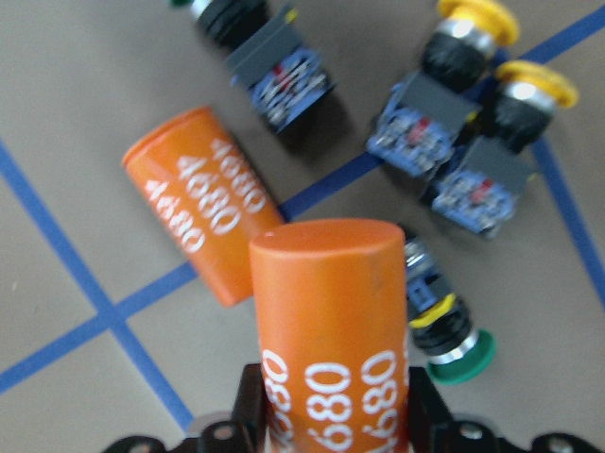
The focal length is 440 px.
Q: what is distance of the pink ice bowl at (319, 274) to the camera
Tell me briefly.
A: I'd need a view that shows the pink ice bowl, and this one doesn't.
